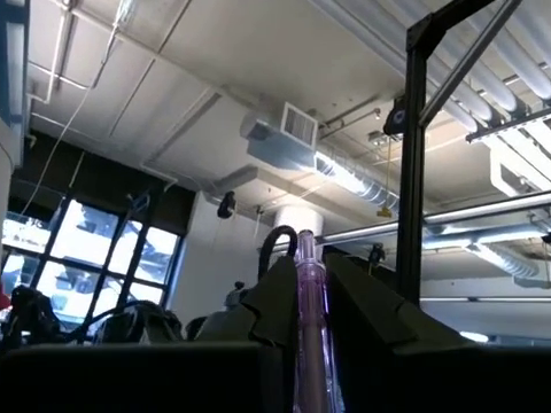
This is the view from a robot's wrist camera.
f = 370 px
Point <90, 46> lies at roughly 3.08 m from the camera.
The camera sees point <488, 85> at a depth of 1.97 m.
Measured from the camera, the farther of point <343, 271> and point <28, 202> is point <28, 202>.
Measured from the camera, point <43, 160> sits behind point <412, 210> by 3.93 m.
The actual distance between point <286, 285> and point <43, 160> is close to 5.34 m.
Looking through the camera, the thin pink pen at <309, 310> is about 0.09 m away.
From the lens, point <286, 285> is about 0.08 m away.
